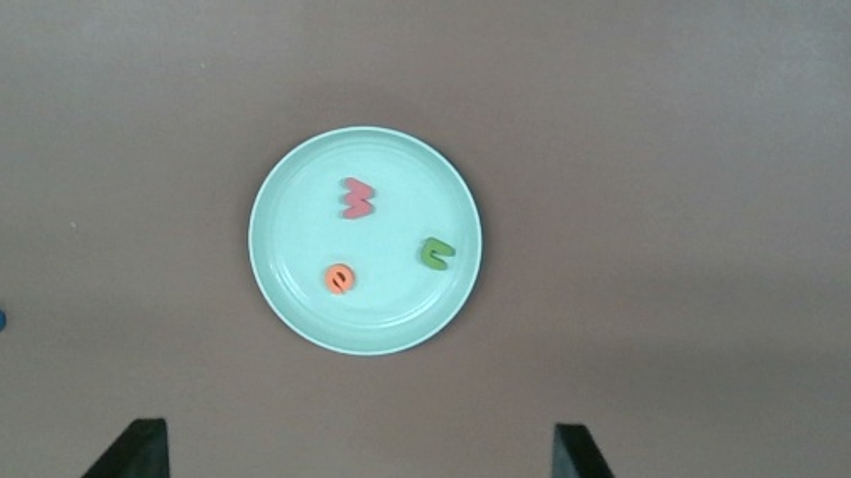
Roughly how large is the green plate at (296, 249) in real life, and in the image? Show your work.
True size: about 20.0 cm
Edges: (247, 241), (482, 241)
Size in the image = 482 - 247 = 235 px
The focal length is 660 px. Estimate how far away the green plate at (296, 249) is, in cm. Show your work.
Depth = focal length * true size / size in the image = 660 * 20.0 / 235 = 56.2 cm
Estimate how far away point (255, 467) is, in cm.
61.5
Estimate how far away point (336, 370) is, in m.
0.597
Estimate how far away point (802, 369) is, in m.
0.576
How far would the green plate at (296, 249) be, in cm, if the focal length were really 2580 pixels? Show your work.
Depth = focal length * true size / size in the image = 2580 * 20.0 / 235 = 219.6 cm
